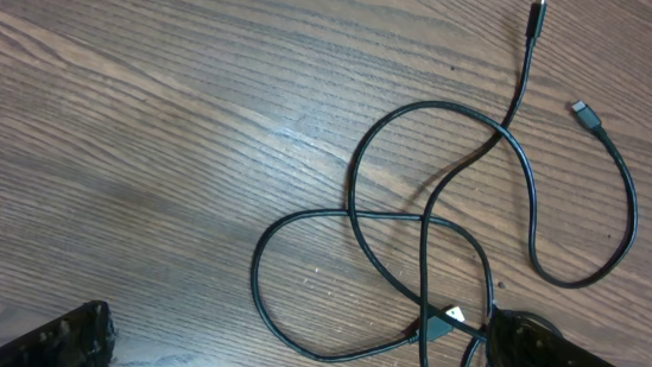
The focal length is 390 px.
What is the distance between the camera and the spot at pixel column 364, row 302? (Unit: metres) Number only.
0.28
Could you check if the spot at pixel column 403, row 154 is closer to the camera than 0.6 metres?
yes
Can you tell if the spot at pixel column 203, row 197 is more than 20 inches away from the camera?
no
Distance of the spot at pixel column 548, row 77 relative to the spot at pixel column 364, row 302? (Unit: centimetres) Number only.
23
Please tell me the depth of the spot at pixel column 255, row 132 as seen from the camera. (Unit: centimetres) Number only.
26
